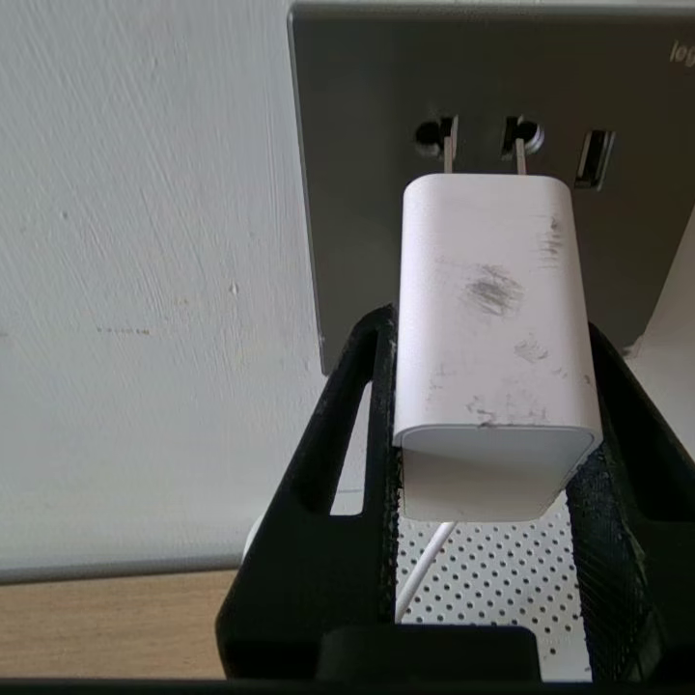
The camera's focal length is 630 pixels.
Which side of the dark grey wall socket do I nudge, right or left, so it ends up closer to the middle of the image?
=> Right.
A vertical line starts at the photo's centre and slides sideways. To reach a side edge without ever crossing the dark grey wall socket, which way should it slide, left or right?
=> Left.
